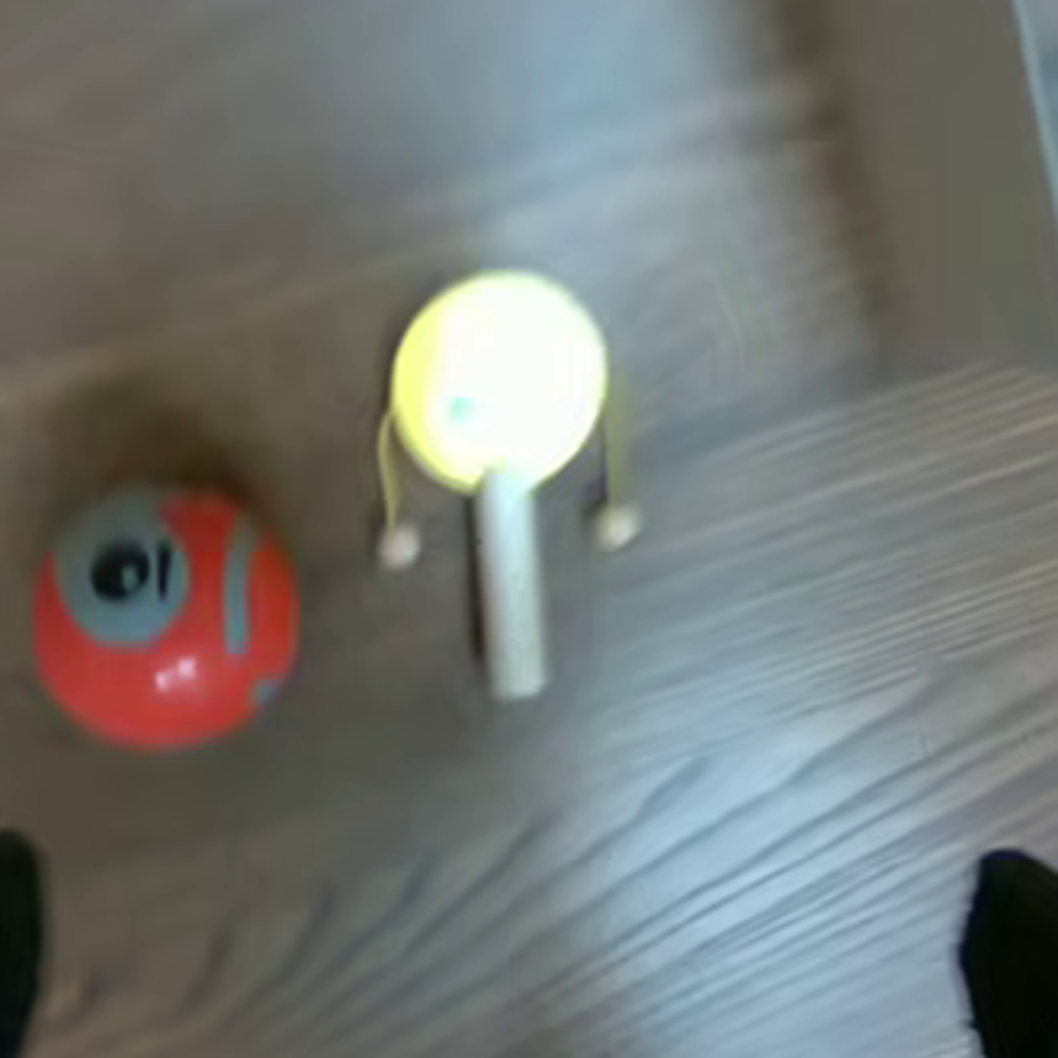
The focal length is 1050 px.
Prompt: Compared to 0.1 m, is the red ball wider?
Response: no

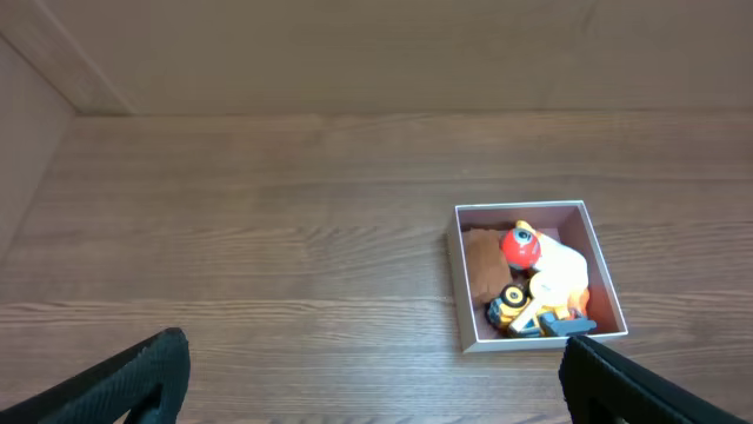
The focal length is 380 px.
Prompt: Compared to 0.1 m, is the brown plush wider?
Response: no

